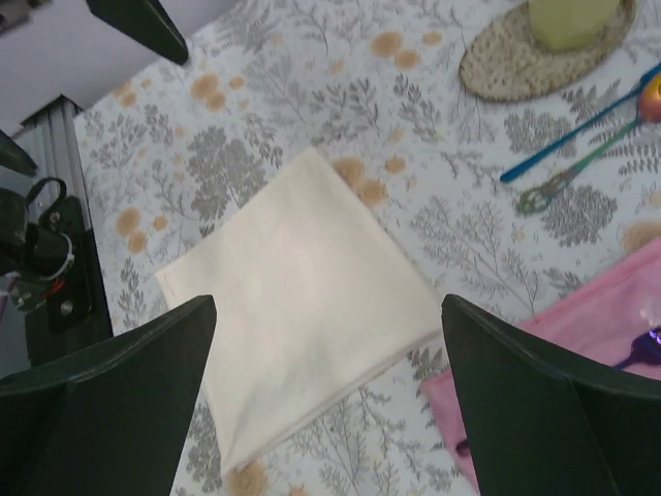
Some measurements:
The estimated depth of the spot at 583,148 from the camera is 0.379 m.
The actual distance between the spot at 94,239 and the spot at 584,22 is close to 0.618 m.
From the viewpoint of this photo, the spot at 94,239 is 0.550 m away.
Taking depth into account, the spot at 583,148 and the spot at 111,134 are 0.625 m apart.
